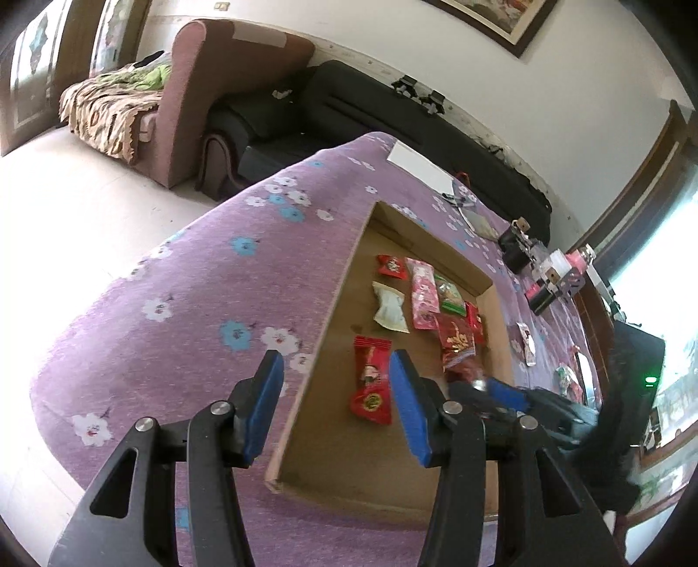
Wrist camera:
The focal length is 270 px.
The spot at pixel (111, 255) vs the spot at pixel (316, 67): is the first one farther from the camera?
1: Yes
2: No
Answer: 2: No
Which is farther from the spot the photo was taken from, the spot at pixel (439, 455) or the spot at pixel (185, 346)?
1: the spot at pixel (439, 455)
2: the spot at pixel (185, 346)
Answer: 2: the spot at pixel (185, 346)
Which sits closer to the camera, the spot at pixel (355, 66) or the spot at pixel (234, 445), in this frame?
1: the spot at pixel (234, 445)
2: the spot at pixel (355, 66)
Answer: 1: the spot at pixel (234, 445)
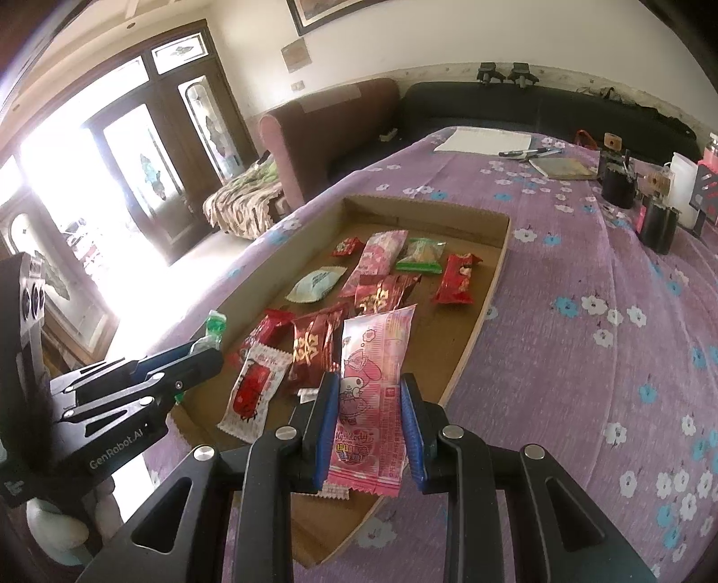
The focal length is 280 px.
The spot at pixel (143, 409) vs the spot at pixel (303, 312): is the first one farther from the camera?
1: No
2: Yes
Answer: 1: No
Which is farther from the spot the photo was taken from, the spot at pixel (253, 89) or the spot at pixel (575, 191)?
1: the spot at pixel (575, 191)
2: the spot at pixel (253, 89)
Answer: 2: the spot at pixel (253, 89)
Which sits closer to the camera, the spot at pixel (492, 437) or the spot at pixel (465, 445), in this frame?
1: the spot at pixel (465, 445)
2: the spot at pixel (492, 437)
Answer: 1: the spot at pixel (465, 445)
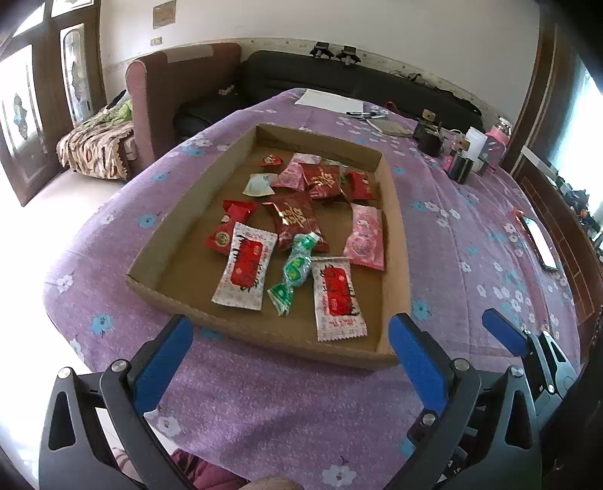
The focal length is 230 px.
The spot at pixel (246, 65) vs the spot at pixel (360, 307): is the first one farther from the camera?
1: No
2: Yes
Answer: 2: Yes
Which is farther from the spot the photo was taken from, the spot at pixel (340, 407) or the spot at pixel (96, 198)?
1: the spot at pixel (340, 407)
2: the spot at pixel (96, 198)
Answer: 2: the spot at pixel (96, 198)
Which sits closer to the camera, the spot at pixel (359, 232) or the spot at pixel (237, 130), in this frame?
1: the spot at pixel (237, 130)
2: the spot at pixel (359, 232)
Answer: 2: the spot at pixel (359, 232)
